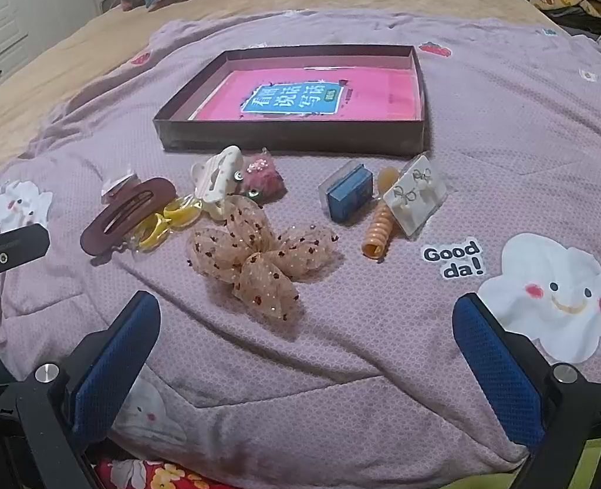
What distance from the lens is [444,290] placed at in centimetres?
24.2

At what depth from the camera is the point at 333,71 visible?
48.6 centimetres

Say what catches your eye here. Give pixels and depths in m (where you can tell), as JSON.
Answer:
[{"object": "small blue box", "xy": [348, 190], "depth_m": 0.284}, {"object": "tray", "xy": [292, 136], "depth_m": 0.351}, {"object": "white earring card", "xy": [415, 190], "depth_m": 0.281}, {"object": "peach bow", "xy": [259, 254], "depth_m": 0.253}, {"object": "orange spiral hair tie", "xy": [381, 231]}]

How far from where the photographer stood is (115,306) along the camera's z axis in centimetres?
26.6

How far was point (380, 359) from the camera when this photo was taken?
22.1cm

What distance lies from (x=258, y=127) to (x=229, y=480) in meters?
0.347

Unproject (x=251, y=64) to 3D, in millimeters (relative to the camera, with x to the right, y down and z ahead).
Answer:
(-80, -284, 521)

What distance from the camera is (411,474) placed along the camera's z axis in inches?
8.28

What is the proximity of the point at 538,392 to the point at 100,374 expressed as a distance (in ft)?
0.350

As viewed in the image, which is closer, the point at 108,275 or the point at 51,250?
the point at 108,275

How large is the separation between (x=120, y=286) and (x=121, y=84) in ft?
1.395

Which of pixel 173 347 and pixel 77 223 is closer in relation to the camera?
pixel 173 347

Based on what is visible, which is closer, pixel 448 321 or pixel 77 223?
pixel 448 321

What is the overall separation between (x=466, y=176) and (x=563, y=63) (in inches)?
16.09

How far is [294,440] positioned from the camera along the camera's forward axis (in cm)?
23.0

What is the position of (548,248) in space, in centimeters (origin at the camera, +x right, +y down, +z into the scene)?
(19.8, 1.0, 24.0)

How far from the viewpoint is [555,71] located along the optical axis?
1.375 ft

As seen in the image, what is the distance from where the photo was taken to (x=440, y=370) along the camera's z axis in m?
0.211
